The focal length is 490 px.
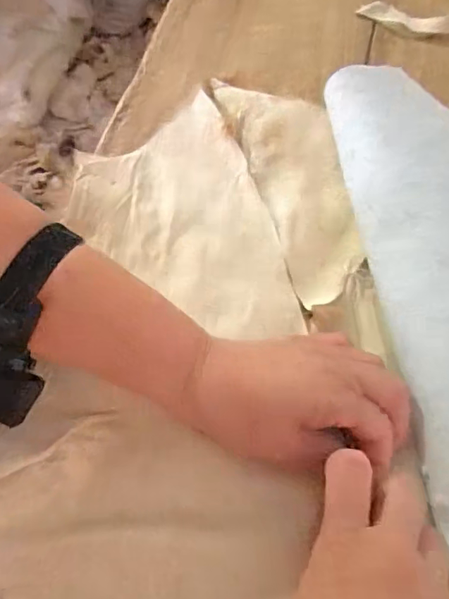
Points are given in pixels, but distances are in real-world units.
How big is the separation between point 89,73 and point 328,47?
1.187m

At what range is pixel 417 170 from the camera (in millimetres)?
373

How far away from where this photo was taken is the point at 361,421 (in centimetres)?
29.6

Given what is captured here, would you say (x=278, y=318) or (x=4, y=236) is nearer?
(x=4, y=236)

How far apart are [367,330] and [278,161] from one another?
15.7 centimetres

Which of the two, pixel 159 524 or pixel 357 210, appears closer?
pixel 159 524

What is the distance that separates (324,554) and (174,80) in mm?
388

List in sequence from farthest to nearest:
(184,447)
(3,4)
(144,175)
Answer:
(3,4) → (144,175) → (184,447)

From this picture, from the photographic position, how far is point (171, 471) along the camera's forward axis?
309 millimetres

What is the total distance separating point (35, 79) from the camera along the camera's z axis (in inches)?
54.28

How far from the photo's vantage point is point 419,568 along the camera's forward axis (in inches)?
9.95

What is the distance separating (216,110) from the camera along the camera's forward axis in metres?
0.420

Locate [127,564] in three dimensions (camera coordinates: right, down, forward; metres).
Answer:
(-0.055, 0.147, 0.280)

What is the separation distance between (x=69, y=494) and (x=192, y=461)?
7.5 cm

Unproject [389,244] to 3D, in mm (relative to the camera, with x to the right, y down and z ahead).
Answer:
(116, -40, 352)

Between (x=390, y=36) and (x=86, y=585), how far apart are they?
0.525 metres

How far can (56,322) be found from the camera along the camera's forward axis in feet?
0.850

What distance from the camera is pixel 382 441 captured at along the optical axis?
0.303 metres

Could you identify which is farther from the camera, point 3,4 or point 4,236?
point 3,4

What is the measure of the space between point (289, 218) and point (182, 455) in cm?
19.6

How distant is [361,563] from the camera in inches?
9.55

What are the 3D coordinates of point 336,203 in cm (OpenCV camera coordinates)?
(8.9, -7.8, 39.7)

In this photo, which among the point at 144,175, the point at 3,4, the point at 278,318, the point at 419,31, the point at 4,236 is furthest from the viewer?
the point at 3,4
